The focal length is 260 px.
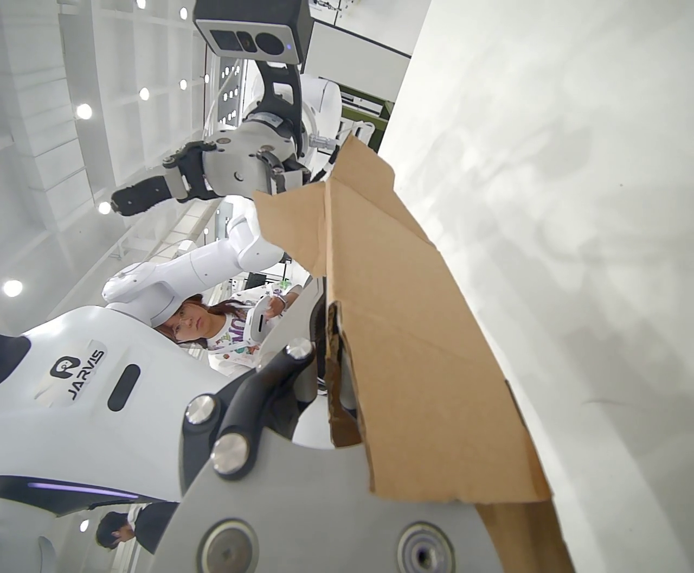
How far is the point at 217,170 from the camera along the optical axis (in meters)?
0.205

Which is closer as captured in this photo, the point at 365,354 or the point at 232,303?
the point at 365,354

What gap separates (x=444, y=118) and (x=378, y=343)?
1.344 feet

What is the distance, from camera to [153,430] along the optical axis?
344 millimetres

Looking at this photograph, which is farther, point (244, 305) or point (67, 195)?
point (67, 195)

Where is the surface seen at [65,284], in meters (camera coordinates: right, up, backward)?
(-4.309, -0.244, -3.686)

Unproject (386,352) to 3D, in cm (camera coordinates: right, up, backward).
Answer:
(1.3, -2.4, -7.6)

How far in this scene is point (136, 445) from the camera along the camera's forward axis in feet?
1.062

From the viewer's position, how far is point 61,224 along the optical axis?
353.3cm

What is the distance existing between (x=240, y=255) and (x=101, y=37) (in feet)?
17.911

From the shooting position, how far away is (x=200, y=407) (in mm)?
68

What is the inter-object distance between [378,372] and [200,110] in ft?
24.940

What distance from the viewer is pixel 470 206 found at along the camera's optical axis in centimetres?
30.0

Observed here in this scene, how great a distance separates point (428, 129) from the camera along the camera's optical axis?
41.7 centimetres

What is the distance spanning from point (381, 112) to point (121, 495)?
1.163 metres

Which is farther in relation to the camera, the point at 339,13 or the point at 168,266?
the point at 339,13

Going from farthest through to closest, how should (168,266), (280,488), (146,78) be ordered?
1. (146,78)
2. (168,266)
3. (280,488)

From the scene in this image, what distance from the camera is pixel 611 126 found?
162 mm

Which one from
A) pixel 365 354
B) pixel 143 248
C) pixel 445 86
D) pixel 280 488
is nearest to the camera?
pixel 280 488

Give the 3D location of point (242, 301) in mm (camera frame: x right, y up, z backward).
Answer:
(-412, -130, -1043)

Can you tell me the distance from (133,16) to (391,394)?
6.316m

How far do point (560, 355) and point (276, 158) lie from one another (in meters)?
0.259

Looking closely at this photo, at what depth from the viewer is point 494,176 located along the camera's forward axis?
0.268 m
